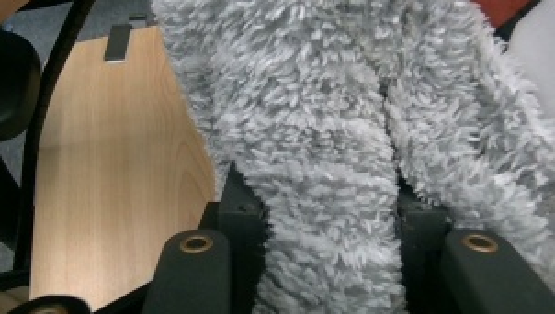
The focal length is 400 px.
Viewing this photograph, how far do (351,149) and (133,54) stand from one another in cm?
36.8

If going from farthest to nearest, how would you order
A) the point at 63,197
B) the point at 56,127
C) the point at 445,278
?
the point at 56,127
the point at 63,197
the point at 445,278

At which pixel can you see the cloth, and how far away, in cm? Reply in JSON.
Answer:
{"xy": [335, 243], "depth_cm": 7.5}

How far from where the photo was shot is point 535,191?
0.273ft

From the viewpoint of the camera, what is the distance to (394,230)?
78mm

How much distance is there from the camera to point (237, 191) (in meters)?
0.082

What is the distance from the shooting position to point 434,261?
3.02 inches

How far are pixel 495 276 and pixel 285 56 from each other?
5.3cm

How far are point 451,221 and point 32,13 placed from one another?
1565 millimetres

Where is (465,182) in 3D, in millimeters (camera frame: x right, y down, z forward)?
(38, 5, 80)

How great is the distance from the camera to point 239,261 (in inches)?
3.12

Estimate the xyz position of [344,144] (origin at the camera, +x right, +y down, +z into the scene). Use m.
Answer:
(0.013, -0.002, 0.077)

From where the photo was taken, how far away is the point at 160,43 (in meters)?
0.397

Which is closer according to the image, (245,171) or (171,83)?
(245,171)

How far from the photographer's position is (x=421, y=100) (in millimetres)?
82

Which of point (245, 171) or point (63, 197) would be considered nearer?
point (245, 171)

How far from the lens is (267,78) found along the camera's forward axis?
0.078 meters

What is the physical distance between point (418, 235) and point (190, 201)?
261 mm
